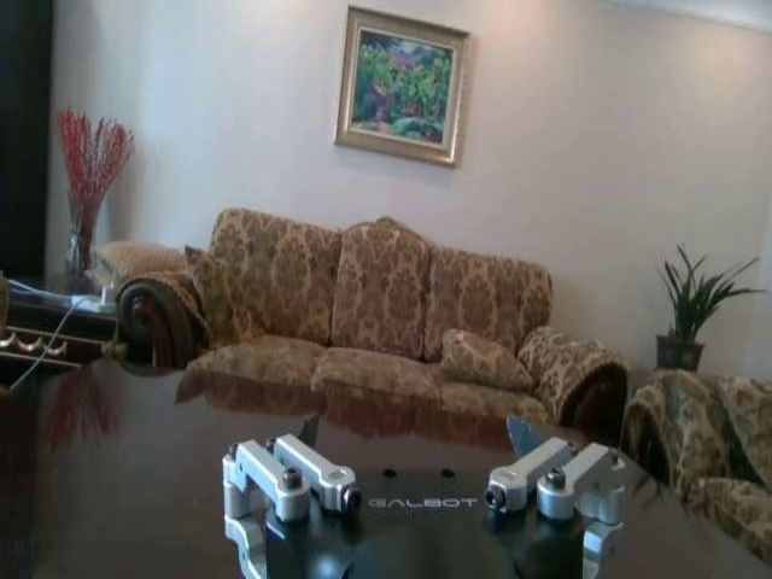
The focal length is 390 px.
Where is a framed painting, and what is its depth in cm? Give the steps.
Pixel: (403, 65)
Edge pixels: (343, 80), (463, 92)
Apparent span = √((463 − 343)² + (92 − 80)²) = 121 px
Actual span ≈ 78.8 cm
Depth = focal length × actual span ÷ apparent span = 390 × 78.8 ÷ 121 = 254.0 cm
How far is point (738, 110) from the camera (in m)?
2.66
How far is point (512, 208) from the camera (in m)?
2.64
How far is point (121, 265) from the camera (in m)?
2.04
